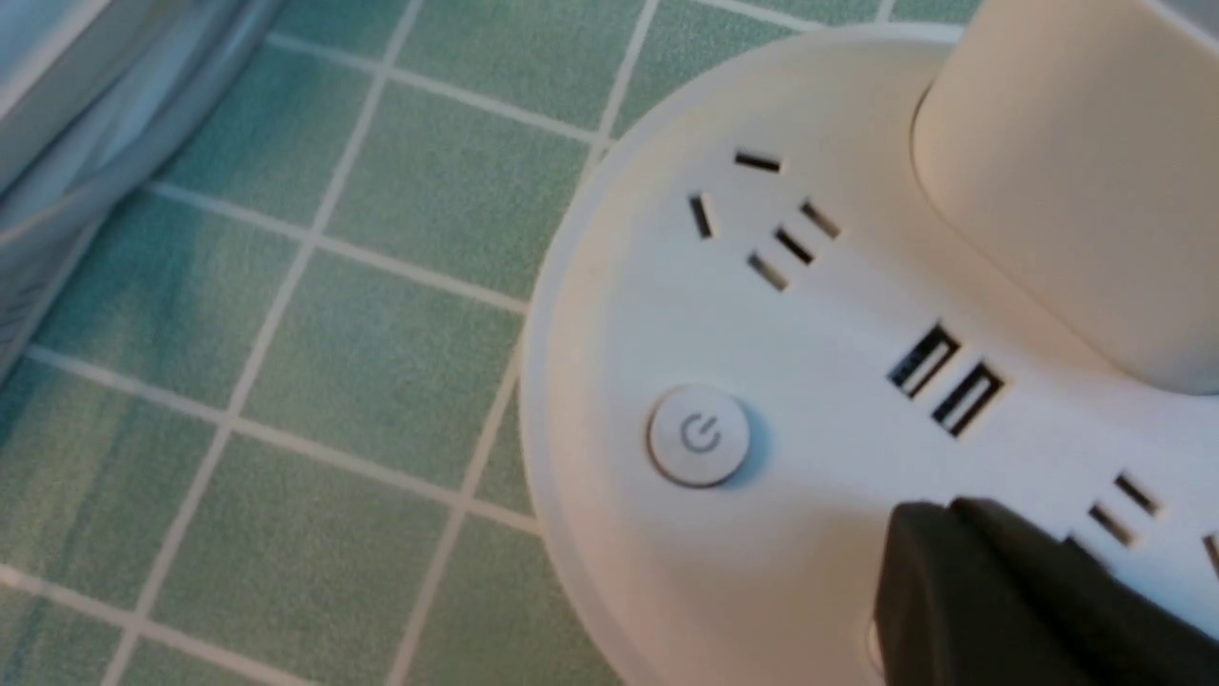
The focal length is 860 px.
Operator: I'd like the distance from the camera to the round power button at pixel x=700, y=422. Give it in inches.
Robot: 5.1 in
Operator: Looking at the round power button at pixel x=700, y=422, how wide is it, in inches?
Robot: 0.6 in
